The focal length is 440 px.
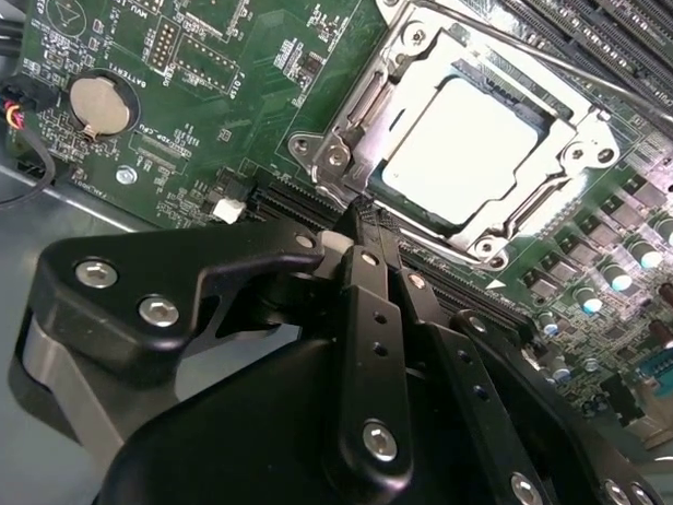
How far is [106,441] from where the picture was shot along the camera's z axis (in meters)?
0.062

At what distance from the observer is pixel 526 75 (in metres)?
0.139

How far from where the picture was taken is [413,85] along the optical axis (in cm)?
13.7

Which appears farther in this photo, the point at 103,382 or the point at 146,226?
the point at 146,226

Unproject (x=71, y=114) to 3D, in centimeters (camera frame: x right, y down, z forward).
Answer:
(-9.5, -5.0, 15.4)

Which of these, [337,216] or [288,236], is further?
[337,216]

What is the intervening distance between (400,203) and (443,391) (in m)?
0.092

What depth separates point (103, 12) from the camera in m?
0.136

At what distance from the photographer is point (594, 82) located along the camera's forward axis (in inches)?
5.48

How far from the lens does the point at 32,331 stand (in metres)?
0.070

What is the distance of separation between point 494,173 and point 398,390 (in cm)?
10.5

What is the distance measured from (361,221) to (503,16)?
76 millimetres

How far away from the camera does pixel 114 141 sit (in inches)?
6.29

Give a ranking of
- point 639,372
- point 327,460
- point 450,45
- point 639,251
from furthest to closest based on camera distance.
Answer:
point 639,372
point 639,251
point 450,45
point 327,460

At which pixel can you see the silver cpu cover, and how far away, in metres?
(578, 136), 0.147 metres

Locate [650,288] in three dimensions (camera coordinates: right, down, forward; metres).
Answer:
(0.137, 0.015, 0.187)

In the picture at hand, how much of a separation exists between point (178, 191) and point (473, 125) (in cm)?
11.2

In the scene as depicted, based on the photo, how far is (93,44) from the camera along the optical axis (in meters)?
0.141
